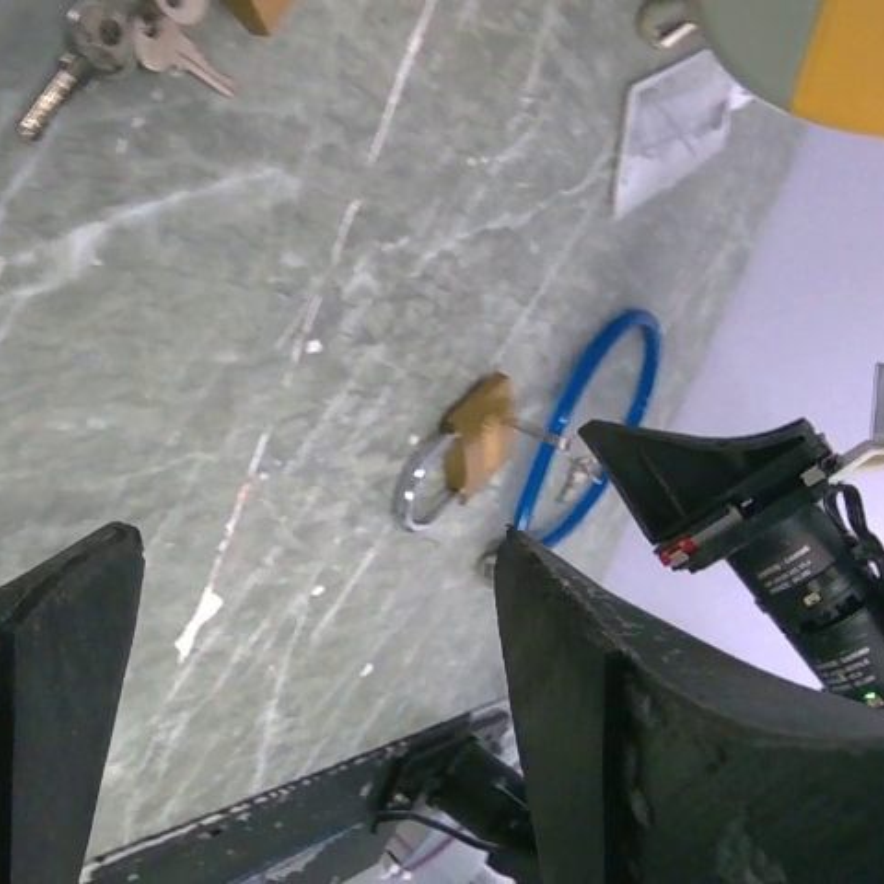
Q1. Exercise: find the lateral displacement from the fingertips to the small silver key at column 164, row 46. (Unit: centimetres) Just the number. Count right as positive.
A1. -5.0

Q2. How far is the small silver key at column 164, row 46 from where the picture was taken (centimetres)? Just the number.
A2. 23.4

